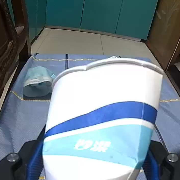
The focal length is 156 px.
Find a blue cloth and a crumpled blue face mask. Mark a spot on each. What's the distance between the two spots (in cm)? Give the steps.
Blue cloth: pixel (17, 123), depth ~ 24.7 cm
Crumpled blue face mask: pixel (37, 82), depth ~ 28.4 cm
Gap in the image plane ~ 7.7 cm
Depth gap = 28.4 - 24.7 = 3.7 cm
Straight-line distance = sqrt(gap in the image plane**2 + depth gap**2) = sqrt(7.7**2 + 3.7**2) = 8.5 cm
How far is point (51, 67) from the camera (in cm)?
39.3
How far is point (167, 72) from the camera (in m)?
1.378
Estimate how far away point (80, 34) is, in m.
1.717
